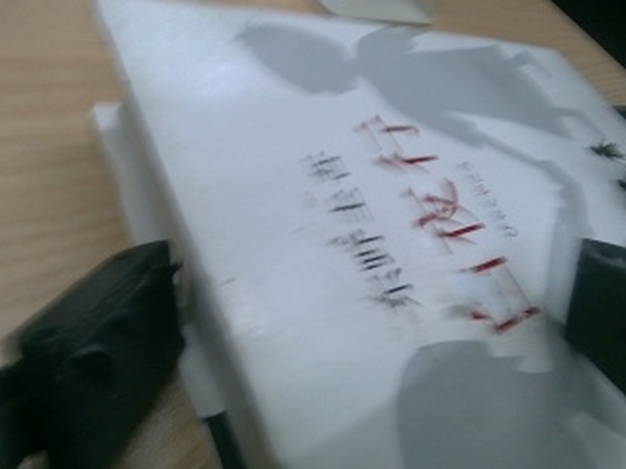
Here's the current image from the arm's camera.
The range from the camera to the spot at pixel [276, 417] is 6.3 centimeters.
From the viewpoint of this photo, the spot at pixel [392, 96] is 11.8 centimeters away.
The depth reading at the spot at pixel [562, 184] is 13.2 centimeters.
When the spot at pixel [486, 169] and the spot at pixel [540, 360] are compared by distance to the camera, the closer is the spot at pixel [540, 360].
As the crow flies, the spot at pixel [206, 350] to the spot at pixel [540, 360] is 6.8 centimeters.
